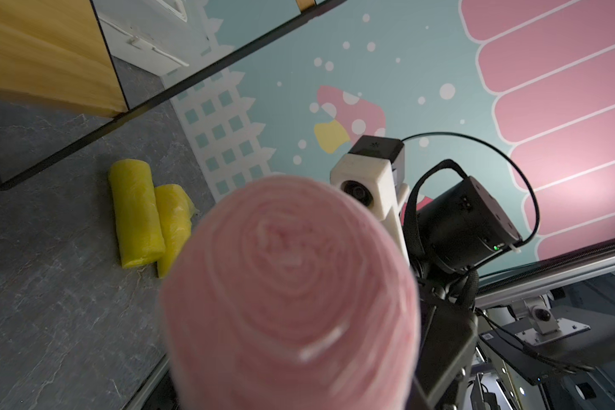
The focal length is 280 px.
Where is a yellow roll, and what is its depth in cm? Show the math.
Location: (128, 176)
Edges: (128, 159), (144, 264)
Apparent span = √((144 − 128)² + (264 − 159)²) = 106 px
Actual span ≈ 13.3 cm
Distance = focal length × actual span / apparent span = 280 × 13.3 / 106 = 35.1 cm
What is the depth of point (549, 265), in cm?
60.2
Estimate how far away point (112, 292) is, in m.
0.336
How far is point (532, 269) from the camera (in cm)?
61.0
